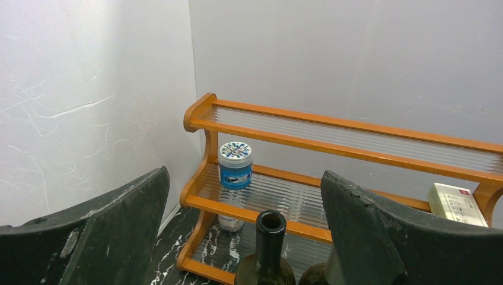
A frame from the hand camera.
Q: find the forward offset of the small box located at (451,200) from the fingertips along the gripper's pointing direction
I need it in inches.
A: About 4 inches.
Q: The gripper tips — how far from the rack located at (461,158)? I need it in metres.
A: About 0.36 metres.
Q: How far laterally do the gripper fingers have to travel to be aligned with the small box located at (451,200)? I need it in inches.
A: 13 inches right.
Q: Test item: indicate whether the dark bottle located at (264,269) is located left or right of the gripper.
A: Right.
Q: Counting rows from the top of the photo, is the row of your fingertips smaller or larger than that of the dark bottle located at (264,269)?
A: Smaller.
